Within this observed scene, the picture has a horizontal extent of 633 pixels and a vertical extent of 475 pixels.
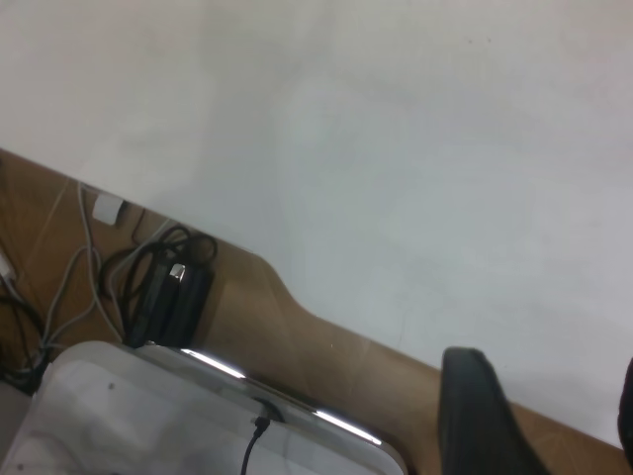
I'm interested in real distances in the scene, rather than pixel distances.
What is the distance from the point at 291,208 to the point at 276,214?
0.040 feet

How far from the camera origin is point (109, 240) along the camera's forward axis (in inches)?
58.13

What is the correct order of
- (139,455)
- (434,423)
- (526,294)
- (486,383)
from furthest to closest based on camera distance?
(434,423), (139,455), (526,294), (486,383)

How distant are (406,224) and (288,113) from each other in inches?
4.95

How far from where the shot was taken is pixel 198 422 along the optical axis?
0.766m

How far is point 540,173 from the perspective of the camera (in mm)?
424

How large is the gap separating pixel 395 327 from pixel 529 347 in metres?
0.090

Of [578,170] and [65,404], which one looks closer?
[578,170]

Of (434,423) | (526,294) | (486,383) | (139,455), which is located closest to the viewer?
(486,383)

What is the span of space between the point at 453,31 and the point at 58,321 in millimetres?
1290

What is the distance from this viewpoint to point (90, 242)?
148.0 centimetres

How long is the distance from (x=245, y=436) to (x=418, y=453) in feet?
2.209

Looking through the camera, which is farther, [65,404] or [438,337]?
[65,404]

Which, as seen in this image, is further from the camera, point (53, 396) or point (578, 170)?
point (53, 396)

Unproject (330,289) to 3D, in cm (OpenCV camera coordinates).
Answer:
(1.4, 3.4, 43.7)

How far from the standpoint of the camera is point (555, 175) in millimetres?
422

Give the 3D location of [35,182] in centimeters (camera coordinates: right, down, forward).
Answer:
(-69.8, -15.1, 153.7)

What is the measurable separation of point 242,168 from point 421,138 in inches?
5.40

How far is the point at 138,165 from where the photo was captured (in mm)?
480

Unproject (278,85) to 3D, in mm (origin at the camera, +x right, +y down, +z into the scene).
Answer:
(-25, -122, 470)

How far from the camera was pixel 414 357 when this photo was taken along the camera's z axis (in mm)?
419

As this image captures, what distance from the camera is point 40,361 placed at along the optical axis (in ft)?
4.777

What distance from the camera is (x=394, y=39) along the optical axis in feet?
1.507
